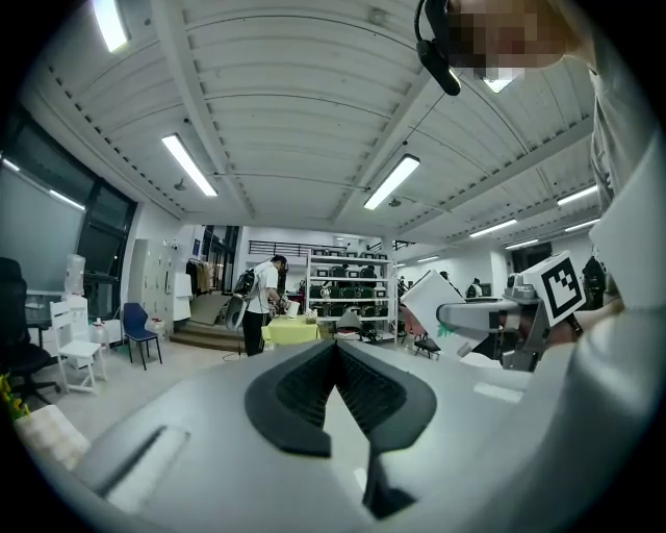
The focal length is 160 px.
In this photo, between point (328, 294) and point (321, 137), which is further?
point (328, 294)

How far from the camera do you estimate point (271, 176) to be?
2183mm

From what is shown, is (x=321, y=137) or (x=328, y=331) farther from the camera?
(x=328, y=331)

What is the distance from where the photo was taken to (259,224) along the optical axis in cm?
348.0

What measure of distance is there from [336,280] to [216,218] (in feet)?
10.59

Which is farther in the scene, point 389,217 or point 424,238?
point 424,238

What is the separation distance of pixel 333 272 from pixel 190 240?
412.9 cm

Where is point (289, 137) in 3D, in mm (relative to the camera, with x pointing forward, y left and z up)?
(1546, 486, 1486)

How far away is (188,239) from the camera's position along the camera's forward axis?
3473mm

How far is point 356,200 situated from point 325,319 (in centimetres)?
244.6

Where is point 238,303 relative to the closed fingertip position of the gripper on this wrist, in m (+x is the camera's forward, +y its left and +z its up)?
(1.728, 1.203, -0.482)

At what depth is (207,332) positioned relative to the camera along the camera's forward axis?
2.68 metres

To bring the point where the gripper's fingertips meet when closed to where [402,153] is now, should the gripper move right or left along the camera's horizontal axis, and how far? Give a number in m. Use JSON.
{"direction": "right", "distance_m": 0.925}

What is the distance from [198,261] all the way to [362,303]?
15.201 feet

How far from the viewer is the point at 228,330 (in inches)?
114.31

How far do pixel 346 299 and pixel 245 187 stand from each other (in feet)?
9.45

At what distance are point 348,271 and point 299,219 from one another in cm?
170.9

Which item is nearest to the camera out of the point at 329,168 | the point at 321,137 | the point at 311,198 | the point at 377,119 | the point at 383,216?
the point at 377,119

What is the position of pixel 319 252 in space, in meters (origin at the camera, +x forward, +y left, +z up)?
(3.315, 0.228, 0.215)

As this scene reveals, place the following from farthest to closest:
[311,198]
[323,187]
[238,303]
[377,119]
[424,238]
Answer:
1. [424,238]
2. [311,198]
3. [323,187]
4. [238,303]
5. [377,119]

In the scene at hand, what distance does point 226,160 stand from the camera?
1707 mm

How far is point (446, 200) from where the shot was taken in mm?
2624

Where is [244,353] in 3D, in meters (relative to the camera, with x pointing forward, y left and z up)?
(2.391, 1.567, -1.650)

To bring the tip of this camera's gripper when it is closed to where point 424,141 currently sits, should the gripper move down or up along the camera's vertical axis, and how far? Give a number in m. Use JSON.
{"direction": "up", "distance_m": 1.518}

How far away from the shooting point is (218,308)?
337.6cm

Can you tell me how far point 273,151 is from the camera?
1734 mm

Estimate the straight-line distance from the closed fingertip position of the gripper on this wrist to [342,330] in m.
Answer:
2.98
